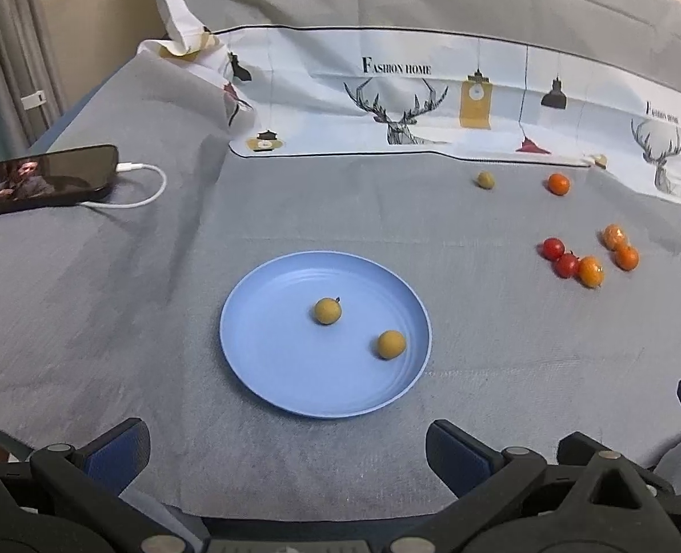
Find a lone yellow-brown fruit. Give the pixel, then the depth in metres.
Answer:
(484, 180), 0.629 metres

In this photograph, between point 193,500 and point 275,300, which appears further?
point 275,300

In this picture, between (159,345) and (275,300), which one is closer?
(159,345)

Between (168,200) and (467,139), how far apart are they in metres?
0.55

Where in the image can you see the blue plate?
[269, 379]

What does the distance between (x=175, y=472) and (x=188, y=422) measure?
0.05 meters

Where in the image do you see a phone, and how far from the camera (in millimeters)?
[37,183], 293 millimeters

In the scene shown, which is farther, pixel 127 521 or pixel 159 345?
pixel 159 345

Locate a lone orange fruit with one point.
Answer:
(559,184)

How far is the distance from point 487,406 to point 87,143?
470 millimetres

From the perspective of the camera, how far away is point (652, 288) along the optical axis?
513 millimetres

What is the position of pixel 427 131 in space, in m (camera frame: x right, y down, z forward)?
(0.164, -0.267, 0.742)

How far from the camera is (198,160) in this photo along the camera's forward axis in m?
0.48

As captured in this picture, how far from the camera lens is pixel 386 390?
370 mm

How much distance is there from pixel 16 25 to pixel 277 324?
2.569 feet

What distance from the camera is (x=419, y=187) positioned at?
62.0 cm

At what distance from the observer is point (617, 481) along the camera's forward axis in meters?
0.08

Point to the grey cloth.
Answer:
(86, 304)

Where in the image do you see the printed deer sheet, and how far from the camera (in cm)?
[417,104], 74.0 cm

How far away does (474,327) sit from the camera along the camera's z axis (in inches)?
17.44

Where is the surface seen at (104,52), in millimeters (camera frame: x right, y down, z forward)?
(-544, -563, 808)

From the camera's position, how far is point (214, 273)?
1.493 ft

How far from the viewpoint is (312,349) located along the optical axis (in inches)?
15.69
